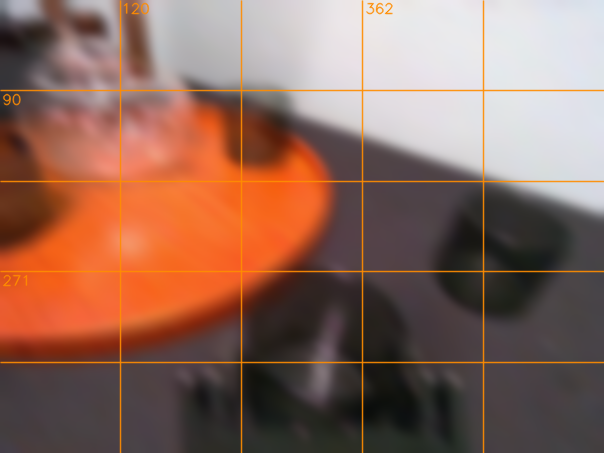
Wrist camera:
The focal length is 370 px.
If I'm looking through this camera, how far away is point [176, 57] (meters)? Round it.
0.58
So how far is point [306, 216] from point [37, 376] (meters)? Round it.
0.20
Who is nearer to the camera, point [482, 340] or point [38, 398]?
point [38, 398]
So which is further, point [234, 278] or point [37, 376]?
point [234, 278]
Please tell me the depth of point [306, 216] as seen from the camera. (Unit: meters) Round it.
0.30
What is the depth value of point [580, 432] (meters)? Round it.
0.18
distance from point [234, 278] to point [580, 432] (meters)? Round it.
0.20
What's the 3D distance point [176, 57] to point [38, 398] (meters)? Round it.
0.55
